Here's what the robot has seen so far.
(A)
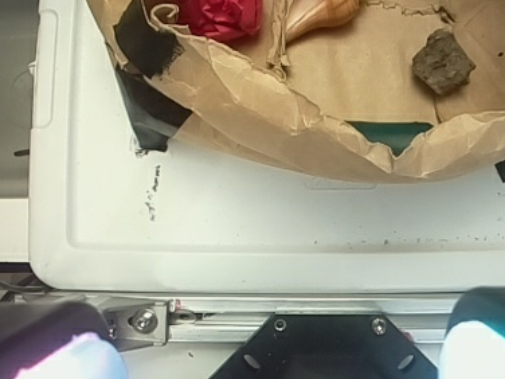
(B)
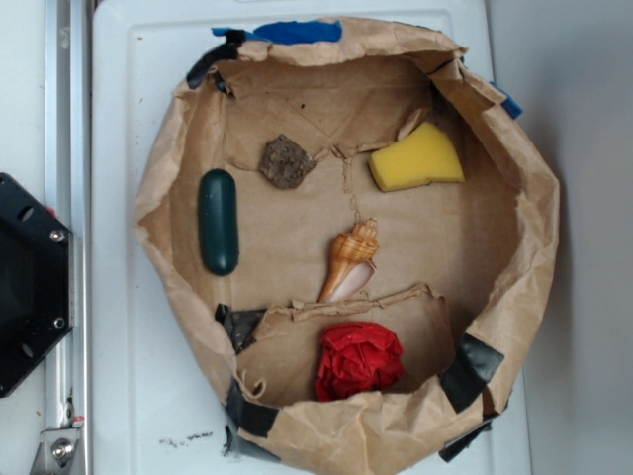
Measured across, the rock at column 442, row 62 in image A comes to 3.5 centimetres.
